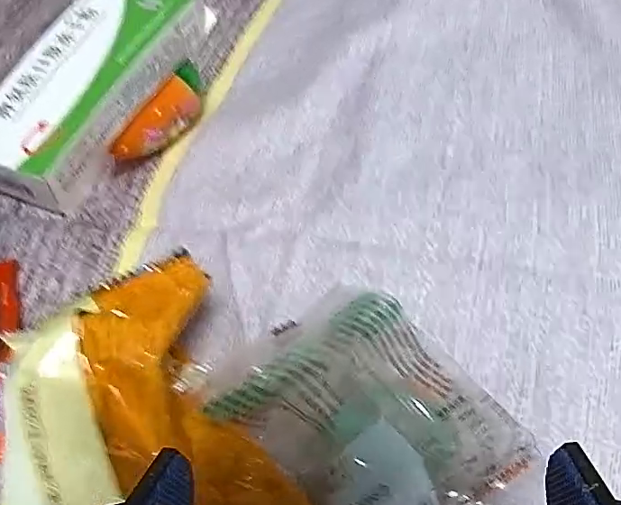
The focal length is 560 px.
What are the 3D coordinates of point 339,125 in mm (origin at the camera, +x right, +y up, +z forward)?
(13, 59, 254)

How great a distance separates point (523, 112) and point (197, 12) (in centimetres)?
19.3

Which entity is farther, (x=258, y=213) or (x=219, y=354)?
(x=258, y=213)

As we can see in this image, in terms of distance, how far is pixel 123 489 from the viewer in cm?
13.9

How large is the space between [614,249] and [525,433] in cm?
8.6

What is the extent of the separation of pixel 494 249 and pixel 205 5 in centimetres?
25.2

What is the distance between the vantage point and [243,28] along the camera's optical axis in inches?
12.42

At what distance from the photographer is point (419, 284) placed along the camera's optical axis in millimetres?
205

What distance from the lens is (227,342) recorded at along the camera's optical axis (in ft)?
0.67

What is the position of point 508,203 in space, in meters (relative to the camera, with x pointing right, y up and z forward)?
(0.081, 0.021, 0.218)

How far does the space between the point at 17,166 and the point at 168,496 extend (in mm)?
198

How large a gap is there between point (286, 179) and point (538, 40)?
162mm

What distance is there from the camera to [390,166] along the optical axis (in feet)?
0.78

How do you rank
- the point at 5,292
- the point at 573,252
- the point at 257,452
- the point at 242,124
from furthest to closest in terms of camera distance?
the point at 242,124 → the point at 5,292 → the point at 573,252 → the point at 257,452

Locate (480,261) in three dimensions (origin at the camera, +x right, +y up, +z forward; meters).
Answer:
(0.065, -0.003, 0.206)

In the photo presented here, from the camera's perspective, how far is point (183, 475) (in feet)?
0.35

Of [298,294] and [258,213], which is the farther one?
[258,213]

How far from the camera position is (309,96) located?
26.9 cm

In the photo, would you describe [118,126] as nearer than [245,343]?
No

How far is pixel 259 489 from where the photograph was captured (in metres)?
0.15

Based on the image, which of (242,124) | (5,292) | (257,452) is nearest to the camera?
(257,452)

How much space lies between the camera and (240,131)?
261 mm

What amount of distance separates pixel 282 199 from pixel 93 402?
117 mm
